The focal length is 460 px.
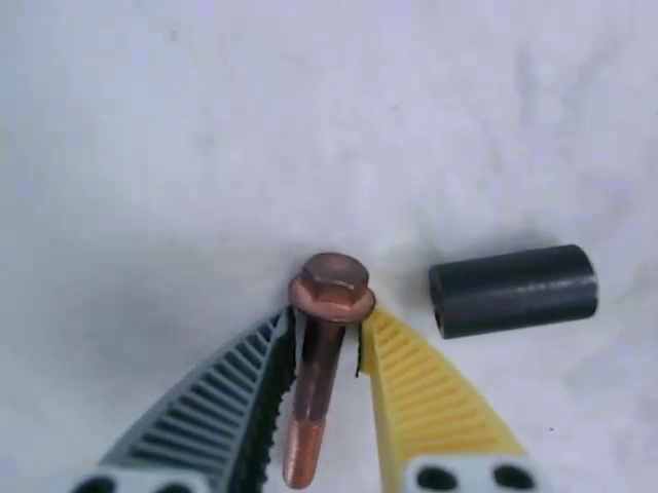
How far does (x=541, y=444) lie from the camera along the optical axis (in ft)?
0.457

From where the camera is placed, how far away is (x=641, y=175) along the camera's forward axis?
0.361 feet

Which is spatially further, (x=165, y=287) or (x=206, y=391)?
(x=165, y=287)

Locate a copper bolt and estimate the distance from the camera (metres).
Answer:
[317, 359], 0.116 metres

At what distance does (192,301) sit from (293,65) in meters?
0.064

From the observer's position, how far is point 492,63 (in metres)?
0.102

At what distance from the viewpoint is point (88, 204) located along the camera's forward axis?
0.369 feet

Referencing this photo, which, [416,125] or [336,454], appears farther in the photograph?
[336,454]

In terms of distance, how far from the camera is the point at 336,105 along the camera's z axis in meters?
0.105

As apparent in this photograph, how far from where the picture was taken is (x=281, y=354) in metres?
0.110

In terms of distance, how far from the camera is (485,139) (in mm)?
107

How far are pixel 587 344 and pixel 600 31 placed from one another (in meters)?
0.078

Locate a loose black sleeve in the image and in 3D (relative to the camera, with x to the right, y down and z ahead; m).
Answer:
(513, 291), at (0.041, 0.010, 0.105)

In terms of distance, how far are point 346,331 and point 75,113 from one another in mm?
82

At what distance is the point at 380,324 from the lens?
11.5 cm

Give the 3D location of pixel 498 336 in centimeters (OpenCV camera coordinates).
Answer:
(4.5, 2.4, 12.5)

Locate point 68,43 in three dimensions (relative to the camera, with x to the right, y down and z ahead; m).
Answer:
(-0.057, -0.044, 0.100)

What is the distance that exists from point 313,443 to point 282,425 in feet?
0.034

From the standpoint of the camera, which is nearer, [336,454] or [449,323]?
[449,323]
